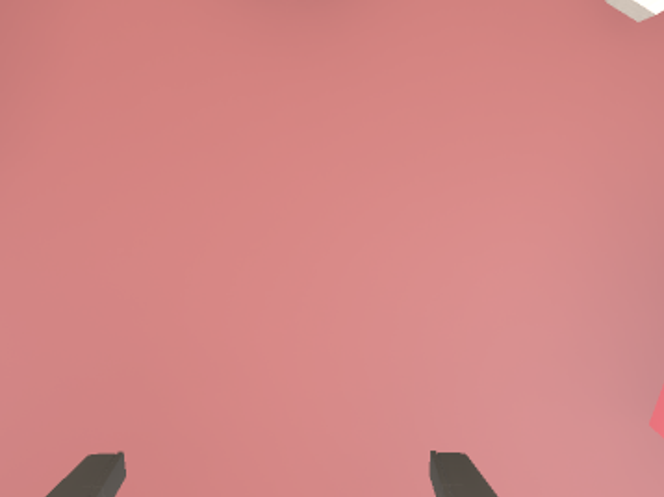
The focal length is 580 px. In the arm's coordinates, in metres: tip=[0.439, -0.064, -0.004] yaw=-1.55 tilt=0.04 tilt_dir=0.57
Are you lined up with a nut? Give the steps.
Nut: pixel (646, 4)
Spot straight below the gripper: (282, 433)
Offset right in the picture ≈ 0.067 m
Offset up in the picture ≈ 0.088 m
Picture right, in the arm's axes = (cos(yaw), sin(yaw)) = (cos(-1.55), sin(-1.55)) = (0.021, -1.000)
Picture up, in the arm's axes = (-sin(yaw), cos(yaw)) = (1.000, 0.021)
Move = offset right · picture right + offset up · picture up = 0.067 · (0.021, -1.000) + 0.088 · (1.000, 0.021) = (0.089, -0.065) m
New position = tip + move = (0.439, -0.064) + (0.089, -0.065) = (0.528, -0.129) m
Length of the move = √(0.089² + (-0.065)²) = 0.110 m
Lined up (within 0.02 m)? 0.110 ≥ 0.02, so no
